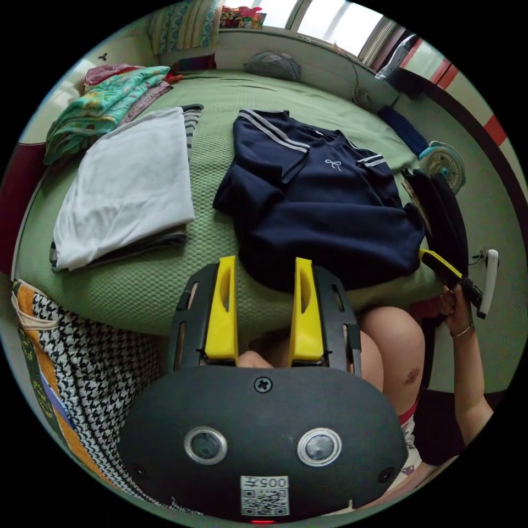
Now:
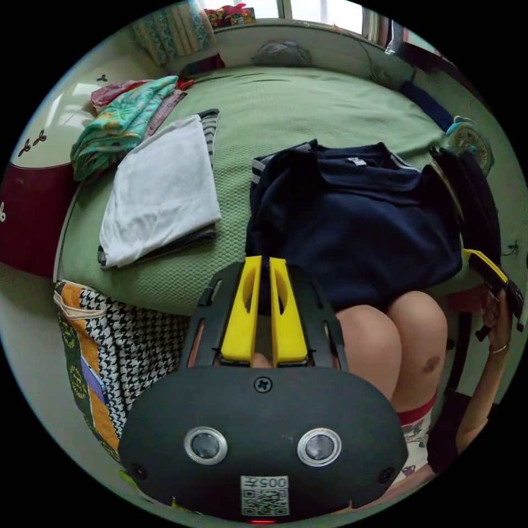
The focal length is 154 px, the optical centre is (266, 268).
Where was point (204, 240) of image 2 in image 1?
[171, 243]
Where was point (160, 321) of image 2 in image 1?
[117, 336]
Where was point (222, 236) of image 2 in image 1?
[193, 240]
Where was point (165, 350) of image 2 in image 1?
[124, 370]
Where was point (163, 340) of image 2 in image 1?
[121, 358]
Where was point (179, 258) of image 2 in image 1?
[140, 263]
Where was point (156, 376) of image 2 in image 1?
[118, 399]
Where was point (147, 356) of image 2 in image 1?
[106, 377]
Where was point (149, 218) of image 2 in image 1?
[109, 212]
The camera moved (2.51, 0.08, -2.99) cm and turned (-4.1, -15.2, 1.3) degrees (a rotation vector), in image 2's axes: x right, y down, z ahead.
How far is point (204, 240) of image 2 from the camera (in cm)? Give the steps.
Match in image 1: (171, 243)
Lens distortion: too large to triangulate
Estimated depth ~ 23.5 cm
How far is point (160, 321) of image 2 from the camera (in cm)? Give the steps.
Match in image 1: (117, 336)
Lens distortion: too large to triangulate
Estimated depth ~ 42.5 cm
